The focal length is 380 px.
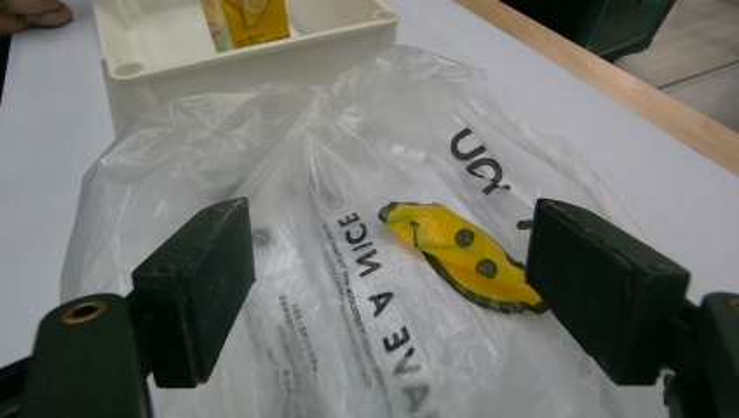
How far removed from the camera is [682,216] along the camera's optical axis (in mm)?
256

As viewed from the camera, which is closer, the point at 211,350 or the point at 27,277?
the point at 211,350

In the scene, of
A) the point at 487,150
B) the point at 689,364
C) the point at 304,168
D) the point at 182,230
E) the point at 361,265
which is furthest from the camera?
the point at 487,150

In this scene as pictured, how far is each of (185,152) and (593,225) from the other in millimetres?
199

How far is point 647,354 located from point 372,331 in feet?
0.48

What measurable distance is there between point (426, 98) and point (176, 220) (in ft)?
0.54

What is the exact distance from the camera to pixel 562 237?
0.08 meters

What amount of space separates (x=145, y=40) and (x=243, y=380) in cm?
39.6

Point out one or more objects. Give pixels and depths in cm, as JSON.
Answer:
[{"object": "bag", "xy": [349, 229], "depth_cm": 24.0}]

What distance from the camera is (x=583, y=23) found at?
1451mm

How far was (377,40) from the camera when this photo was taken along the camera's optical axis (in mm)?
273

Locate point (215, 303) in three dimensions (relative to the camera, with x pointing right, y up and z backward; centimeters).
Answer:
(-3.1, -1.9, -7.7)

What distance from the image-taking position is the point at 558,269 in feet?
0.28

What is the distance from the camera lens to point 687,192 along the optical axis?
0.27 metres

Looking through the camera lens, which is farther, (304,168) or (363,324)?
(304,168)

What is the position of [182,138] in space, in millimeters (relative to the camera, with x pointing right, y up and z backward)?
(-104, 39, -210)

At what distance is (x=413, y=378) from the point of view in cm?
18.4

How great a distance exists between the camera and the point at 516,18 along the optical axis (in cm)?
50.0
